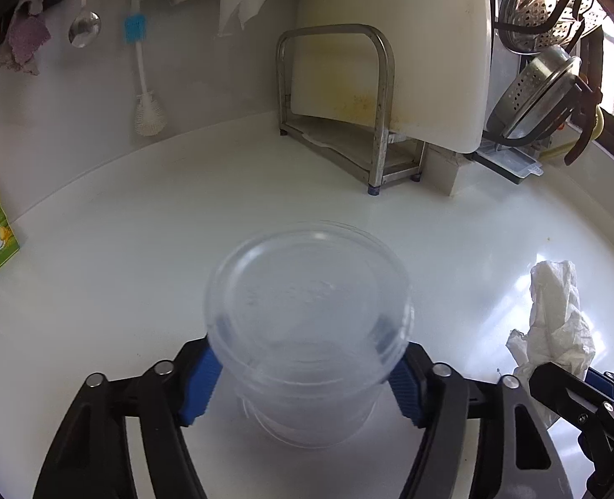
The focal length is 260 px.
<question>how far away is point <239, 465> from the camera in this shot
I need it in cm.</question>
<answer>About 9.0cm from the camera.</answer>
<question>What distance separates point <338, 164> from the camera? I need it in cm.</question>
<answer>I'd estimate 29.6cm.</answer>
<question>What depth does the camera see point <386, 438> at? I need it in cm.</question>
<answer>It's 10.1cm away.</answer>
<question>Give the 3D distance separating point <386, 438> and point <499, 348>. I need it in cm.</question>
<answer>Roughly 10.2cm.</answer>
<question>Which one is closer up, point <104, 204> or point <160, 355>?</question>
<answer>The closer one is point <160, 355>.</answer>
<question>What's the as-the-crow-flies distance from point <160, 355> to point <104, 204>? I need it in cm.</question>
<answer>Estimated: 26.1cm.</answer>
<question>how far away is point <499, 348> from the camera in this shot
I need it in cm.</question>
<answer>Close to 13.0cm.</answer>
